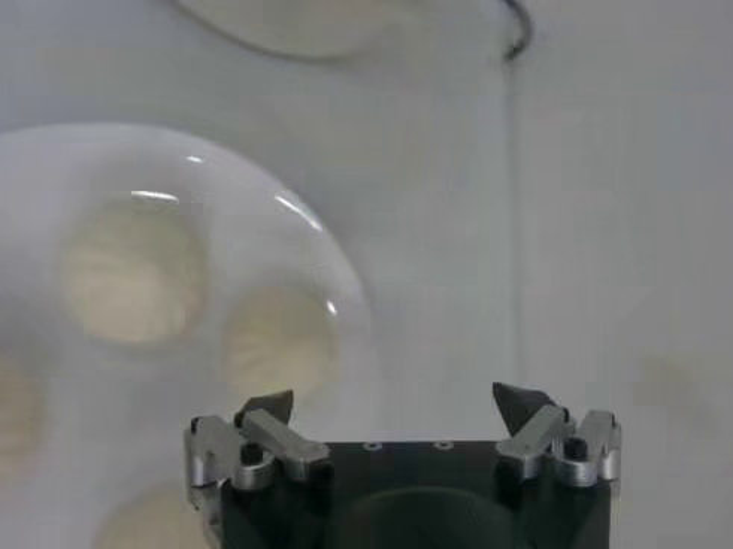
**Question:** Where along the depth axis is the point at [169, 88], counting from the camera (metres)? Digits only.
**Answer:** 0.332

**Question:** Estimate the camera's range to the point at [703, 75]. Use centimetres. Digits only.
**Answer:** 40.3

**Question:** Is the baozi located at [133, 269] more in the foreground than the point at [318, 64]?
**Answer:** yep

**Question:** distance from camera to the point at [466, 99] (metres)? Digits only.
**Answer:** 0.510

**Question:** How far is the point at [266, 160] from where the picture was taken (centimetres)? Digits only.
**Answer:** 36.6

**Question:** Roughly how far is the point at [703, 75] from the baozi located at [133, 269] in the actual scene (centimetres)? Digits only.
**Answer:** 46.2

